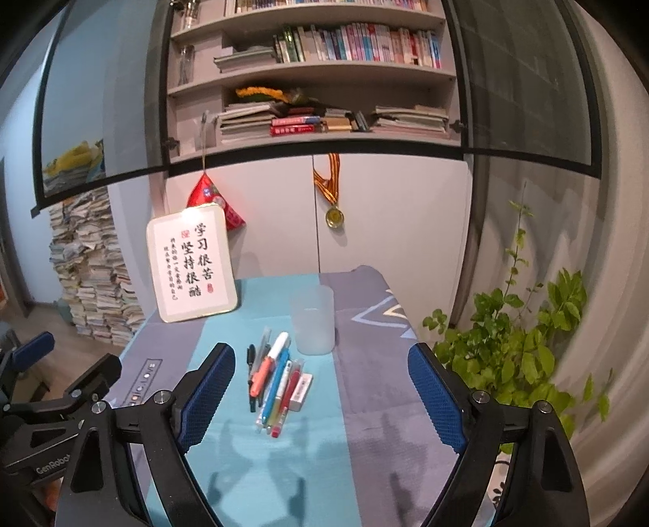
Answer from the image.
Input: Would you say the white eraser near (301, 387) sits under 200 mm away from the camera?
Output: no
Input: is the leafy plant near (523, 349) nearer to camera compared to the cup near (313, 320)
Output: no
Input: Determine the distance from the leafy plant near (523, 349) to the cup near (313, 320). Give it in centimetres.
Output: Roughly 51.9 cm.
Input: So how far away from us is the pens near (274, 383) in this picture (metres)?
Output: 0.324 m.
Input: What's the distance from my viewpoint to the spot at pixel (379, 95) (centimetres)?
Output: I'd estimate 80.9 cm.
